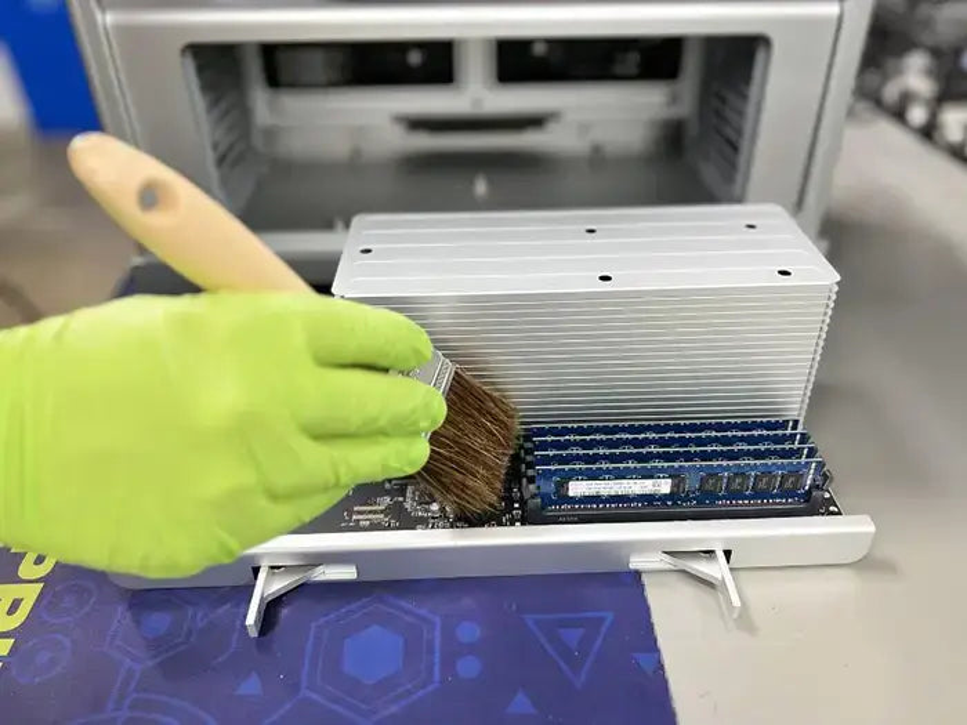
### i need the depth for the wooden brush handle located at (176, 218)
Maybe 18.3 inches.

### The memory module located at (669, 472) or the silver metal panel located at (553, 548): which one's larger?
Probably the silver metal panel.

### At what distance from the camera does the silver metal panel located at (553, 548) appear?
Roughly 22.7 inches from the viewpoint.

